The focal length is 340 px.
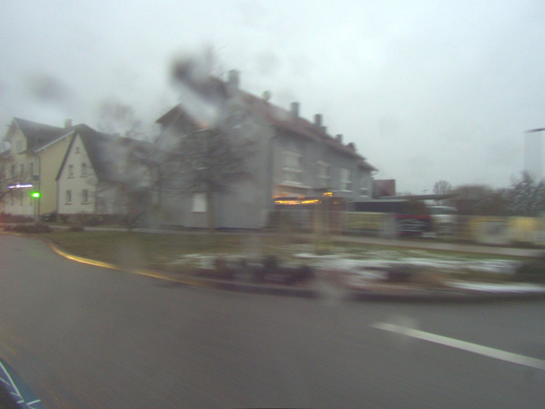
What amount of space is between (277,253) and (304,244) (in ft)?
8.72

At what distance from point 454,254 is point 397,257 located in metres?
2.11

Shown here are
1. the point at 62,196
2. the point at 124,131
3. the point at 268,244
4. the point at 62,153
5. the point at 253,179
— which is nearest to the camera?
the point at 268,244

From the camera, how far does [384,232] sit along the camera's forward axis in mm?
15926

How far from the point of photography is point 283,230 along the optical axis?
19567mm

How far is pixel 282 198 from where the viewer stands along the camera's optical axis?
21.0m

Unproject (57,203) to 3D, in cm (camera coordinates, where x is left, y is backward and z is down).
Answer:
(2742, -4351, -10)

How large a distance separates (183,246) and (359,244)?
21.1 ft

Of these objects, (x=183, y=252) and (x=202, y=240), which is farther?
(x=202, y=240)

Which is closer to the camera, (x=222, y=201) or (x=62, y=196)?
(x=222, y=201)

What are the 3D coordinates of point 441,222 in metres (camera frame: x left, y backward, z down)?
(-7.20, -14.44, 0.74)

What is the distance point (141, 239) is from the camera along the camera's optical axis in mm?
16232

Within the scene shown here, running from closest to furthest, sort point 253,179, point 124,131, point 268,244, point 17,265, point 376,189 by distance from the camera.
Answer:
point 17,265 < point 268,244 < point 124,131 < point 253,179 < point 376,189

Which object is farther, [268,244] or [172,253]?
[268,244]

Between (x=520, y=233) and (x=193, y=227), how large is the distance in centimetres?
2006

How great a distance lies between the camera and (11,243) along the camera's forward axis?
55.9ft

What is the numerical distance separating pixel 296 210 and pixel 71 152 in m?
30.4

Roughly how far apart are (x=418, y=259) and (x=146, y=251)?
8726 mm

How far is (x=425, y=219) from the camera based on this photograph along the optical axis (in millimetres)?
14840

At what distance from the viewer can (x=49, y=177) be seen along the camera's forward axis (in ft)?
140

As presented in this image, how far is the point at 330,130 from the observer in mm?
9782

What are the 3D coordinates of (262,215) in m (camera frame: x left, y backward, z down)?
(0.61, -20.81, 0.63)

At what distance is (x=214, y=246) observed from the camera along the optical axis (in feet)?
41.0
